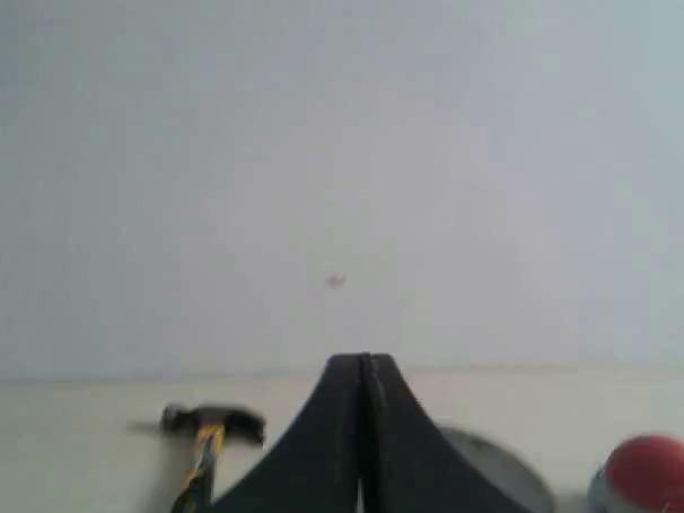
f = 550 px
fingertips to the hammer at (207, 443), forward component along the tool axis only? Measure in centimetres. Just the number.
31.2

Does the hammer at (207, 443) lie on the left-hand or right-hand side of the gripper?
left

